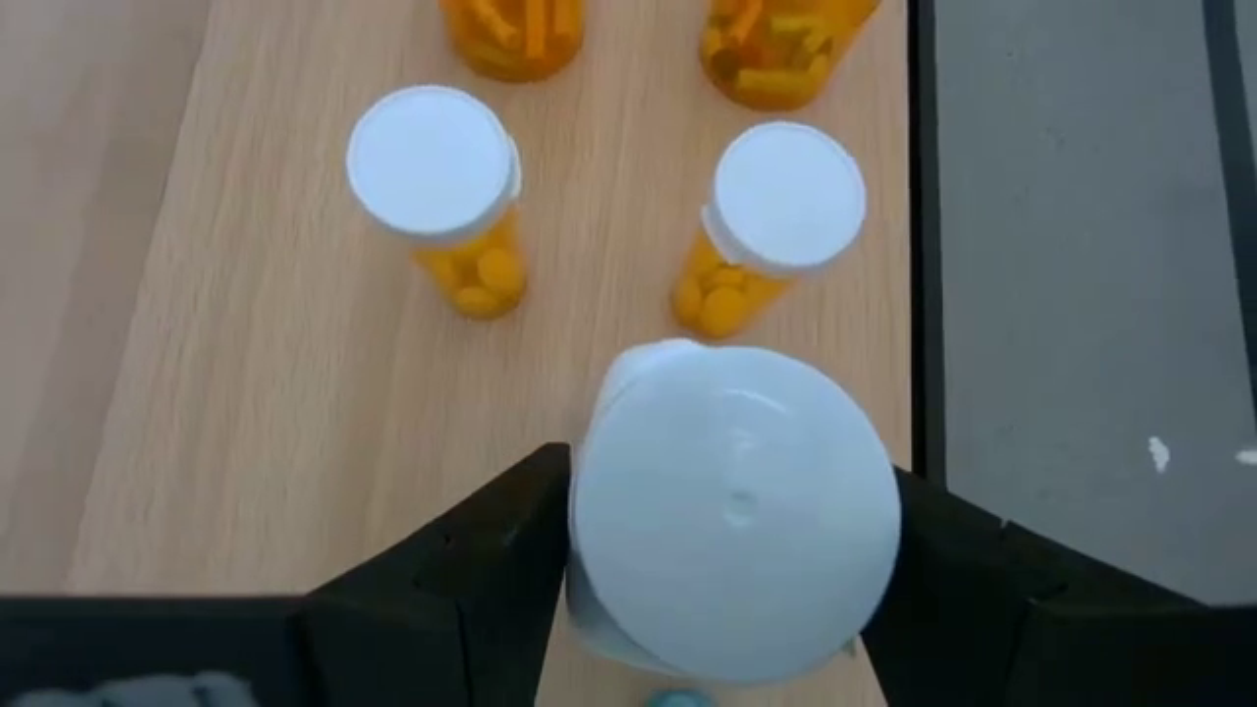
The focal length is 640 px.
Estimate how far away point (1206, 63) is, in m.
1.290
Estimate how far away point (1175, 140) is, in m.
1.248
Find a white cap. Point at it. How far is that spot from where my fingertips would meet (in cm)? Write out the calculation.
Where the fingertips would meet: pixel (692, 463), depth ≈ 10.9 cm
White cap: pixel (731, 515), depth ≈ 7.6 cm
Ahead = object depth - fingertip depth = 7.6 - 10.9 = -3.3 cm
Right of the fingertips ≈ 0.1 cm
Down from the fingertips ≈ 0.1 cm
Straight-line distance = sqrt(ahead^2 + right^2 + down^2) = sqrt((-3.3)^2 + 0.1^2 + 0.1^2) = 3.3 cm
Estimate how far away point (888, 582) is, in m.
0.077
